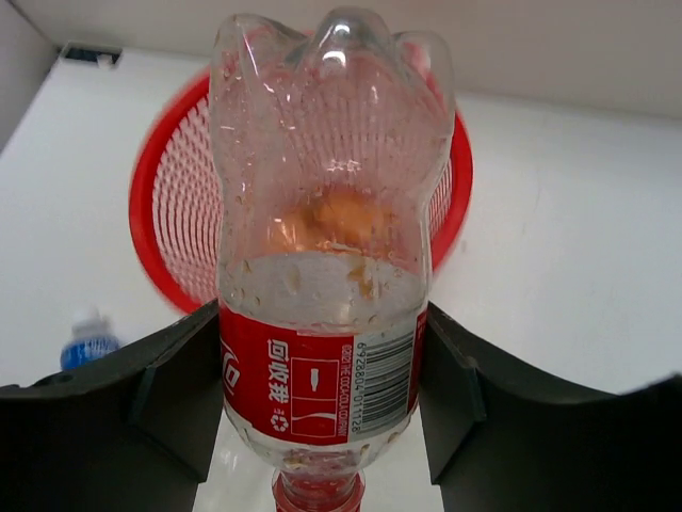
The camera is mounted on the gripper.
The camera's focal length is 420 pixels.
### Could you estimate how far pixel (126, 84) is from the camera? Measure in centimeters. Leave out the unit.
66.9

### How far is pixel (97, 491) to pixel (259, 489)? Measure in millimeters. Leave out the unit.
419

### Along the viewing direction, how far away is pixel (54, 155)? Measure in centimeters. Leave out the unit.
63.9

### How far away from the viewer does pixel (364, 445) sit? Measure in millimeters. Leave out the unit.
113

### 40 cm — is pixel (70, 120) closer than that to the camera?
No

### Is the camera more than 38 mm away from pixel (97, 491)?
Yes

